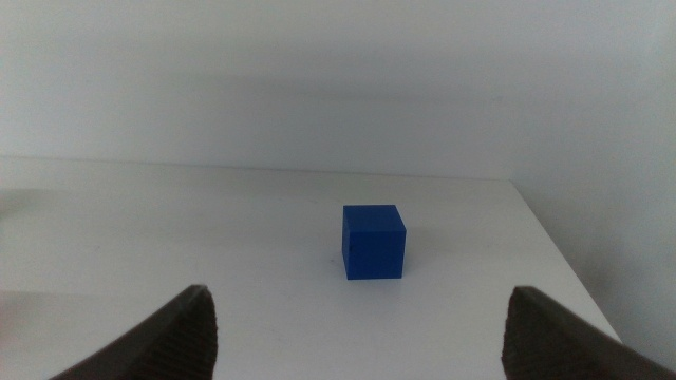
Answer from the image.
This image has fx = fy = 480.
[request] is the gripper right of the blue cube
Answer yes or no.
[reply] No.
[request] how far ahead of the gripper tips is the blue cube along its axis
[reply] 27.5 cm.
